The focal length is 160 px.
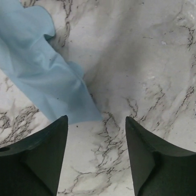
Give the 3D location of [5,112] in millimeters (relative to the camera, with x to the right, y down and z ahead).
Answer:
(-102, 16, 178)

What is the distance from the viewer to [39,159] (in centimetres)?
8.3

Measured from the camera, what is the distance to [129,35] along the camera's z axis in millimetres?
134

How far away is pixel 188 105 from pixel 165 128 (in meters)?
0.032

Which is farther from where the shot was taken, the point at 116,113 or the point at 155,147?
the point at 116,113

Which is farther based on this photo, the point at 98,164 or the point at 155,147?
the point at 98,164

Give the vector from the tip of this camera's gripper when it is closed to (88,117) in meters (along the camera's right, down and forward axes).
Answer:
(-0.009, 0.000, 0.020)

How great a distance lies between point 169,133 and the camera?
16.8 centimetres

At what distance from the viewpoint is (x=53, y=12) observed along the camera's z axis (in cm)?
13.2

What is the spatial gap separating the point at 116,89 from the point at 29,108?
0.311 feet

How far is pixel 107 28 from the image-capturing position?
5.25 inches

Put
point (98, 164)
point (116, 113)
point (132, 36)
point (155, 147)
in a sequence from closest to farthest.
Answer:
point (155, 147) → point (132, 36) → point (116, 113) → point (98, 164)

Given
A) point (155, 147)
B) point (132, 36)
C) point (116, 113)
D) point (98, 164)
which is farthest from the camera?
point (98, 164)

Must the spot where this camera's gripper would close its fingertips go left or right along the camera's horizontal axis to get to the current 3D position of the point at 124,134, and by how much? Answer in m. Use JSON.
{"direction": "right", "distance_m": 0.030}

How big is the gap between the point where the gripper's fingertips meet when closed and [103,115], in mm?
19

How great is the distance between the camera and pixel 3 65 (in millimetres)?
131

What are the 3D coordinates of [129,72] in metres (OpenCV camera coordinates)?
(0.029, -0.024, 0.146)

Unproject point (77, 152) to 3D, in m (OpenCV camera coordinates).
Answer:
(-0.025, 0.065, 0.190)

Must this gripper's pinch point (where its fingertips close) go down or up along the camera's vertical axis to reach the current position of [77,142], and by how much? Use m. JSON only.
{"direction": "down", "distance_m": 0.030}

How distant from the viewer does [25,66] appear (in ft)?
0.431

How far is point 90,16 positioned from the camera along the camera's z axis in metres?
0.131

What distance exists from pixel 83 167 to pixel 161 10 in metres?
0.186

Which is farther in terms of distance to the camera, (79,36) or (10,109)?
(10,109)

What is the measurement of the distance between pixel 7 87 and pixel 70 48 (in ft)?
0.255

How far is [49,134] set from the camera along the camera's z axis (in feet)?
0.327

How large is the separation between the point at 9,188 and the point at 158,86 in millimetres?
133
